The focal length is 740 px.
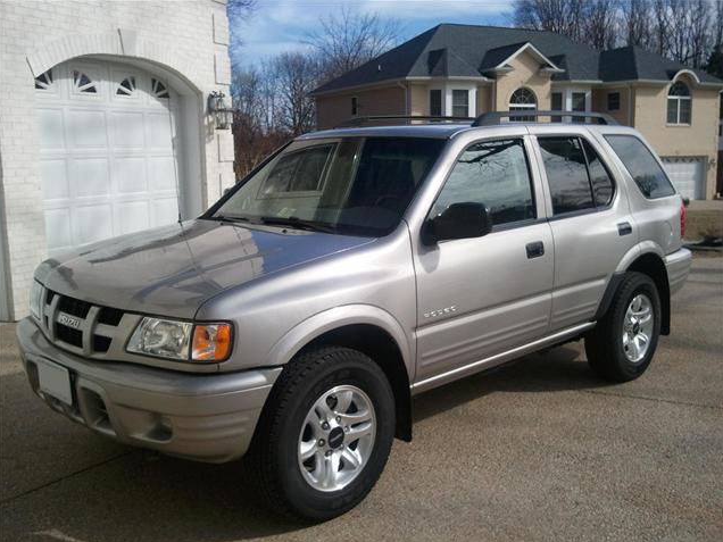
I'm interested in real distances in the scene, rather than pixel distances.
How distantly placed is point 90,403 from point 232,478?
1.01 metres

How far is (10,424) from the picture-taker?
479cm

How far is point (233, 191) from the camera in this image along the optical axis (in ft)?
16.2

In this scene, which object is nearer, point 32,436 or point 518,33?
point 32,436

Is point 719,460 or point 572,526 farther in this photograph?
point 719,460

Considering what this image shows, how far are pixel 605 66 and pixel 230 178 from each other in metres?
28.0

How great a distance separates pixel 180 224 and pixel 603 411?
2.96m

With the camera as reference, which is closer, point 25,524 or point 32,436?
point 25,524

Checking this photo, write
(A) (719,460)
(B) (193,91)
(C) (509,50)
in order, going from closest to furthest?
1. (A) (719,460)
2. (B) (193,91)
3. (C) (509,50)

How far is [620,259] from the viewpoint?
507cm

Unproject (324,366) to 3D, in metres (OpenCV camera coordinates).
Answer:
(-0.16, 0.42, 3.26)

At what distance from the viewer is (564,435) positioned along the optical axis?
14.4 feet

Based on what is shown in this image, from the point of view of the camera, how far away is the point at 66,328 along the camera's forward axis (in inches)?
136

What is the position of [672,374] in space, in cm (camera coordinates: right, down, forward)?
(237, 79, 561)

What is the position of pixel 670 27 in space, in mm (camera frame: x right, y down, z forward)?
(22641, -17845, 54143)

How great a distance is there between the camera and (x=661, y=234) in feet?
17.9

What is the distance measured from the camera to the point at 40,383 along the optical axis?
357 centimetres

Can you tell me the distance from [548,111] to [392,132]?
1458 mm

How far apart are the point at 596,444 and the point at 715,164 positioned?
3529 centimetres

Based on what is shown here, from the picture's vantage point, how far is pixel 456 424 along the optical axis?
15.1 feet

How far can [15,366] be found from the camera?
6.10 metres

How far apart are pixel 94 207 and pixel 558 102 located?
27357 mm

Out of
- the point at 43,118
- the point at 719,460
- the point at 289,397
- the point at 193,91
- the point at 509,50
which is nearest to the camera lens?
the point at 289,397
